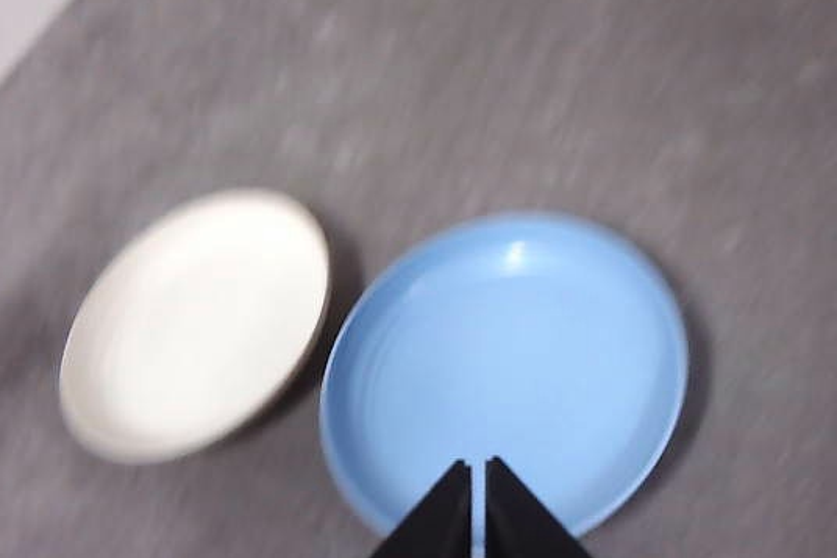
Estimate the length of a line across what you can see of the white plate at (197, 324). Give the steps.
Actual size ≈ 20.3 cm
Edge pixels: (80, 441), (308, 212)
Size in pixels = √((308 - 80)² + (441 - 212)²) = 323 px
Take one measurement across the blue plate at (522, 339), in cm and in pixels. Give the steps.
Actual size ≈ 19.9 cm
Edge pixels: (322, 431), (685, 336)
Size in pixels = √((685 - 322)² + (431 - 336)²) = 375 px
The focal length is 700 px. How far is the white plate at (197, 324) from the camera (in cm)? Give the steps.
Depth = focal length × actual size / size in pixels = 700 × 20.3 / 323 = 44.0 cm
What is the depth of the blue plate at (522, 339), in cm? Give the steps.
Depth = focal length × actual size / size in pixels = 700 × 19.9 / 375 = 37.1 cm
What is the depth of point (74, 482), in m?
0.460
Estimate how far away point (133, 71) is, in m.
0.711
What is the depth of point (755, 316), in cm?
37.1
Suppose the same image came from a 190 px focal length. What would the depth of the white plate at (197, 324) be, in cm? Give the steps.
Depth = focal length × actual size / size in pixels = 190 × 20.3 / 323 = 11.9 cm
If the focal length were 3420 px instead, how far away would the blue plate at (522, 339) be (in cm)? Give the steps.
Depth = focal length × actual size / size in pixels = 3420 × 19.9 / 375 = 181.5 cm
